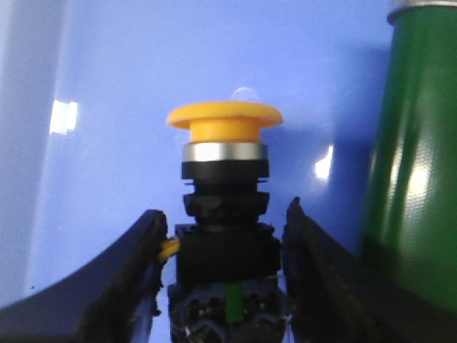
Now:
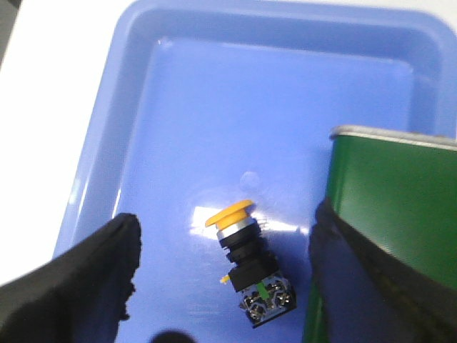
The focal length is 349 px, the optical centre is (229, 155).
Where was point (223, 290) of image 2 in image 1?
hidden
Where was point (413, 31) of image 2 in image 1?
out of view
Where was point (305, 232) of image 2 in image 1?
[326, 177]
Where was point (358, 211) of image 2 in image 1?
[441, 154]
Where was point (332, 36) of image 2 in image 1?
out of view
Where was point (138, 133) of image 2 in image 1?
[70, 34]
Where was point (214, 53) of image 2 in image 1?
out of view
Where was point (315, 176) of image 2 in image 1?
[343, 91]
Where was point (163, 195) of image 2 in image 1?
[114, 127]
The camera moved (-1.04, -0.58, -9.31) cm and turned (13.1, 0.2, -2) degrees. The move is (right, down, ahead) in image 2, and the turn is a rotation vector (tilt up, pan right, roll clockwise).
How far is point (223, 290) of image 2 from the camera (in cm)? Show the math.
In image 1: hidden, so can't triangulate
Depth ~ 26.0 cm
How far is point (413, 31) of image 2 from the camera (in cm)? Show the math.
In image 1: out of view, so can't triangulate
Depth ~ 24.8 cm
